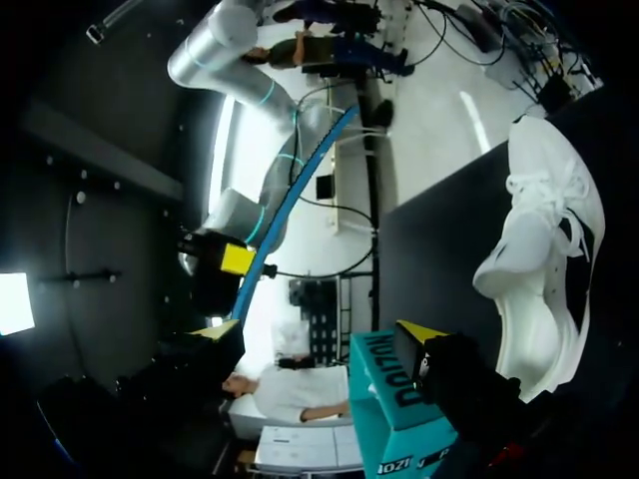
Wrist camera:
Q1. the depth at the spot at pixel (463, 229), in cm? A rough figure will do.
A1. Close to 31 centimetres.

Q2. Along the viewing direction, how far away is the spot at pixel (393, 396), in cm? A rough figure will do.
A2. Roughly 29 centimetres.

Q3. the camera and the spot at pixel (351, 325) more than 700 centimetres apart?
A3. no

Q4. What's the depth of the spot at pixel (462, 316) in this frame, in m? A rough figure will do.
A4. Roughly 0.30 metres.

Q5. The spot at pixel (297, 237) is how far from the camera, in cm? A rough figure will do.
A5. 309 centimetres, roughly.

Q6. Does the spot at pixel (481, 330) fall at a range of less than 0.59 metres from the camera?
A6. yes

